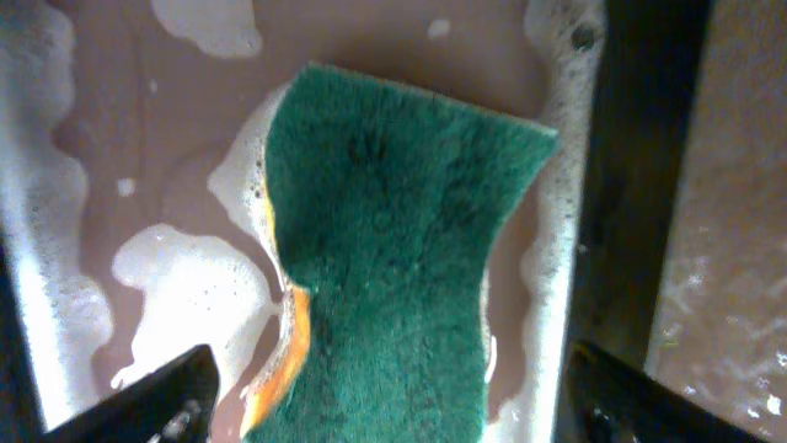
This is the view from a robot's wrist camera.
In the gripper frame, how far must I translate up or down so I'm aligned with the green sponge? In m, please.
0.041 metres up
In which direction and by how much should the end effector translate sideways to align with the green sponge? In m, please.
0.003 metres to the right
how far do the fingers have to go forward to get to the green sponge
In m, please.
approx. 0.022 metres
